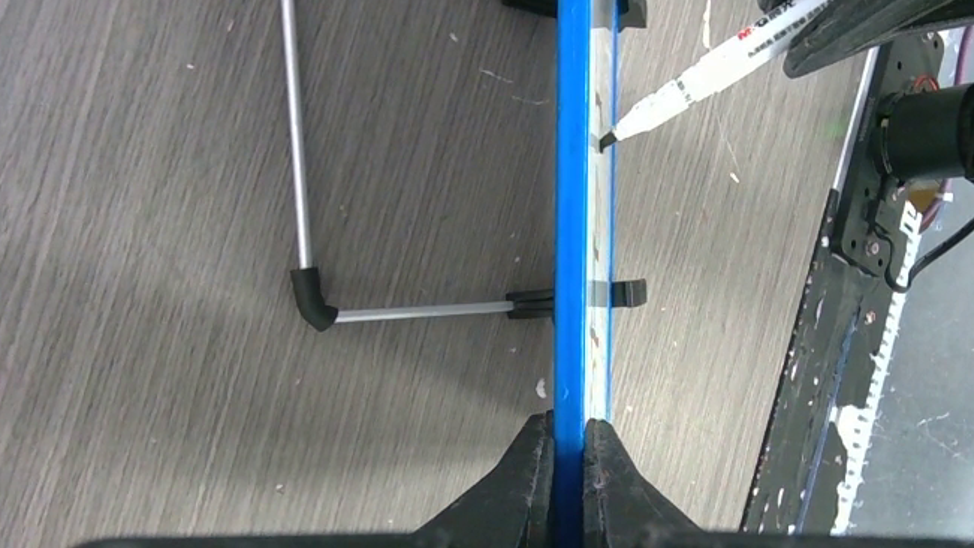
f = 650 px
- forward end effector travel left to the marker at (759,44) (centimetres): 7.8
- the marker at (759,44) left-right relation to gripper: right
